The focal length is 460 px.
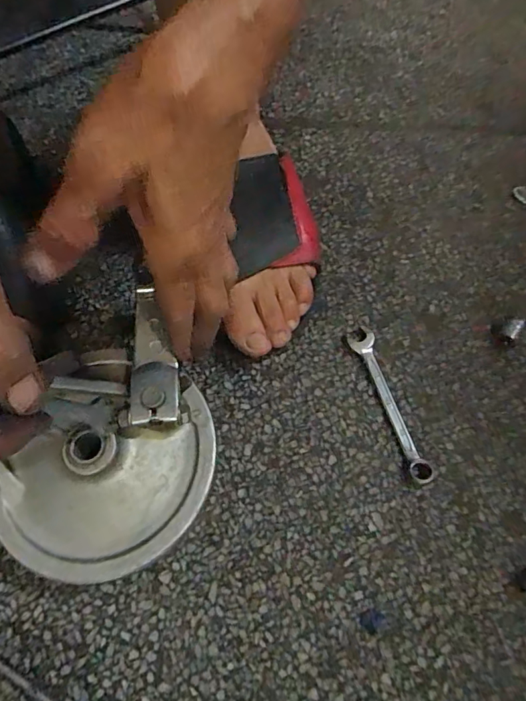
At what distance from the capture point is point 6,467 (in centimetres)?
26.0

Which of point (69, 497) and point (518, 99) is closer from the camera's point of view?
point (69, 497)

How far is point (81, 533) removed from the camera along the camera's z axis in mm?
249

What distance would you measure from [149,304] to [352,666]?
0.24 m

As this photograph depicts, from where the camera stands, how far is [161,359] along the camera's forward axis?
26.0 centimetres

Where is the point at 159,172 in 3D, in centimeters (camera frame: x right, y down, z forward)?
(-3.7, -6.4, 16.5)

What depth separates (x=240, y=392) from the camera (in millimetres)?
327

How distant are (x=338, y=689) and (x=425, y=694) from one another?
49mm

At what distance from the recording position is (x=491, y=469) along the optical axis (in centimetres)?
30.7

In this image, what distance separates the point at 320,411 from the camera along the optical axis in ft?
1.05

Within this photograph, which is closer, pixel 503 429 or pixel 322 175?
pixel 503 429

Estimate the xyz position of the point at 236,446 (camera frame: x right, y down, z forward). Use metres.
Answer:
(-0.018, 0.066, 0.312)

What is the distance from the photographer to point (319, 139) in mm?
424

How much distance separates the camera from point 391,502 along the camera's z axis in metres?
0.30

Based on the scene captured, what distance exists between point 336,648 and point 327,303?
22.8 cm

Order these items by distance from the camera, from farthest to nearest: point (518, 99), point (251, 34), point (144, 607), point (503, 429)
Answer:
point (518, 99)
point (503, 429)
point (144, 607)
point (251, 34)

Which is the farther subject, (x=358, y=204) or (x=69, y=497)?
(x=358, y=204)

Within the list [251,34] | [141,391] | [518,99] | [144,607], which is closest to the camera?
[251,34]

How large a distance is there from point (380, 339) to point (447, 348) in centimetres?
5.0

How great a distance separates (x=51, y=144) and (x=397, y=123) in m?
0.33

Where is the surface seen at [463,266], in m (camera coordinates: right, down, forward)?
(0.161, -0.068, 0.367)

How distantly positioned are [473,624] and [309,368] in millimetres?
186

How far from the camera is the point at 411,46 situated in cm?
48.2
